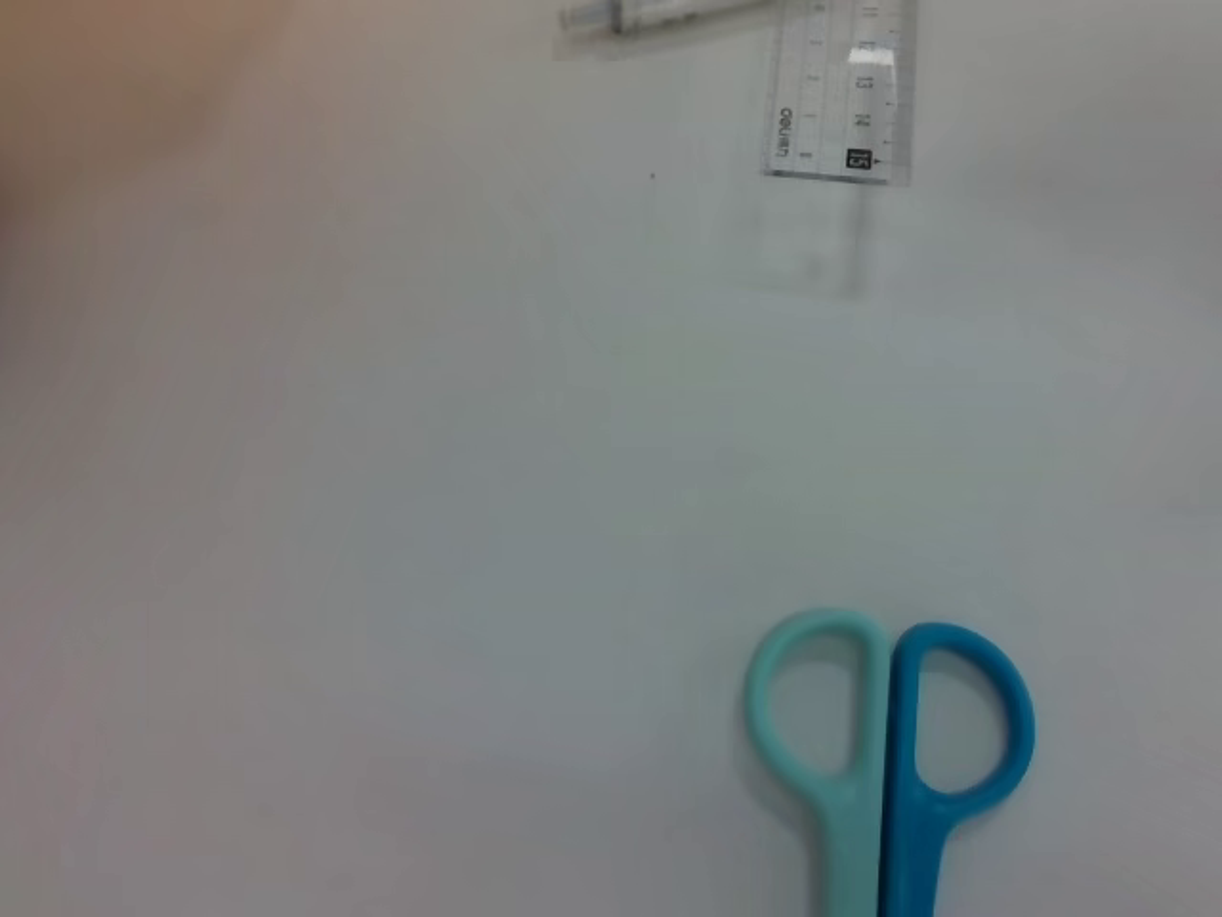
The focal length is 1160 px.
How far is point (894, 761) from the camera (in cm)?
21.2
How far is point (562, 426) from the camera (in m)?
0.24
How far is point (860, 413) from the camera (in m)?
0.24
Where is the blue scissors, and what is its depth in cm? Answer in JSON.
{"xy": [884, 822], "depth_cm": 21.1}
